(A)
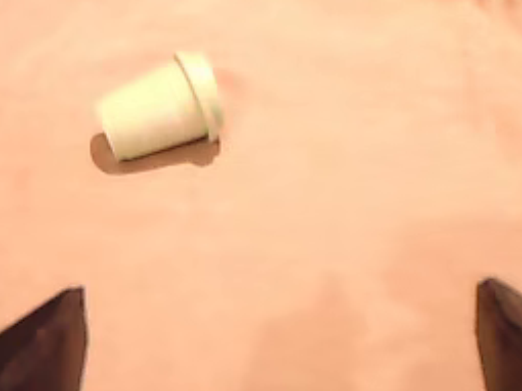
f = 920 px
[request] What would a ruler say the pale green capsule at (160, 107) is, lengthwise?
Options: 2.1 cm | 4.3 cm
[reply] 4.3 cm
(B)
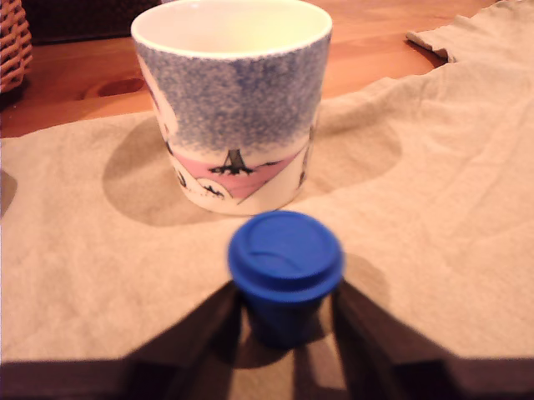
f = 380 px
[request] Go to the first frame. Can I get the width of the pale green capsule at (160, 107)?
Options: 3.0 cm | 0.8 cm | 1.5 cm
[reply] 3.0 cm
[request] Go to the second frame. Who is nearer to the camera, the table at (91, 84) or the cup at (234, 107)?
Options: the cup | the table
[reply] the cup
